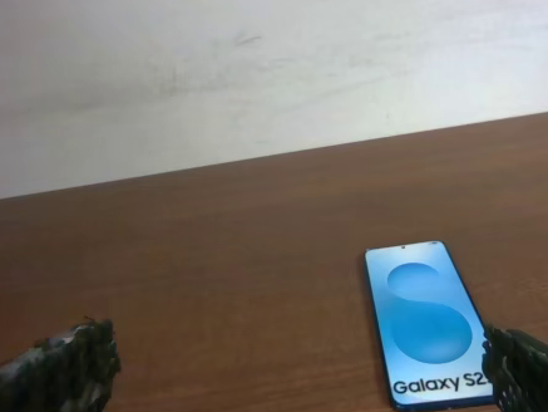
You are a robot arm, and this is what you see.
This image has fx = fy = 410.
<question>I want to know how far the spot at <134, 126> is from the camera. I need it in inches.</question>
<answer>24.0 in</answer>
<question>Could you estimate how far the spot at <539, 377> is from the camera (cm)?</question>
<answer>7.5 cm</answer>
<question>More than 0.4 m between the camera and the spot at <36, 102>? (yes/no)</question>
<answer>Yes</answer>
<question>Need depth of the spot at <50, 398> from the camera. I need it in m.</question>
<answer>0.080 m</answer>
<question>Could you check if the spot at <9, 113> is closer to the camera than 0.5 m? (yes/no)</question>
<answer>No</answer>
